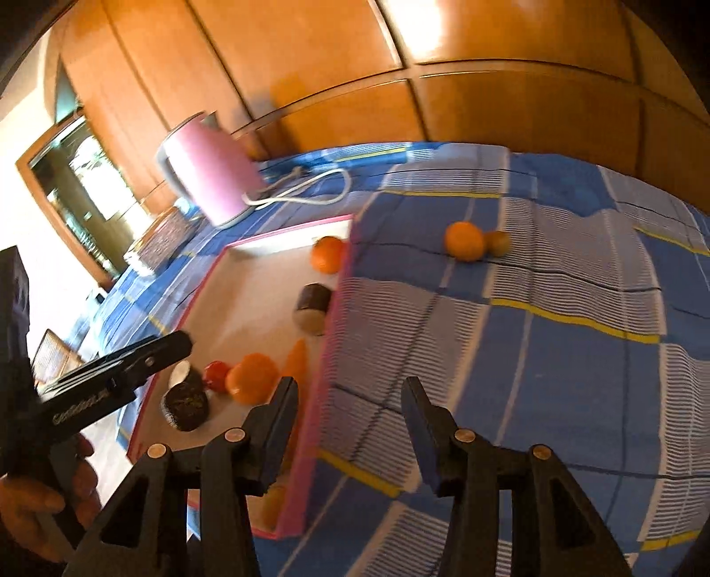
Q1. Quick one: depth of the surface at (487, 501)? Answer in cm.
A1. approx. 4.7 cm

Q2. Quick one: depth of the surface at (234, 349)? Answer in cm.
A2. approx. 25.0 cm

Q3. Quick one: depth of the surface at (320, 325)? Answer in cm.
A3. approx. 21.4 cm

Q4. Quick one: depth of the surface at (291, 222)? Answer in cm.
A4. approx. 39.5 cm

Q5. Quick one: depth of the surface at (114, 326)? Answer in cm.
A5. approx. 47.3 cm

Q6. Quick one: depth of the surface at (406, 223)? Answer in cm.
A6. approx. 29.6 cm

